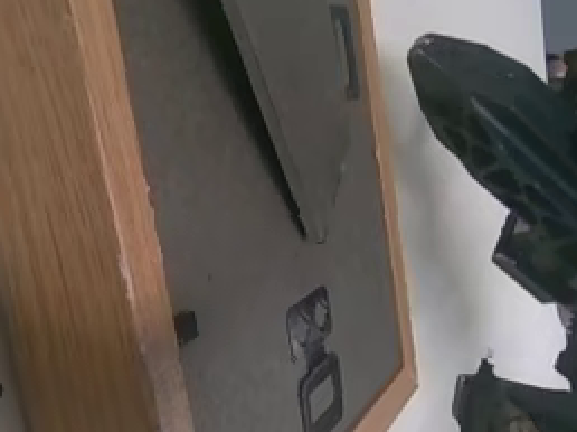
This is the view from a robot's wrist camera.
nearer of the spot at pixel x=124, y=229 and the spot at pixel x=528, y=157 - the spot at pixel x=124, y=229
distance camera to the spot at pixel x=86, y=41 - 9.8 cm
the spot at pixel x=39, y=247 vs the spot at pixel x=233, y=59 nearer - the spot at pixel x=39, y=247
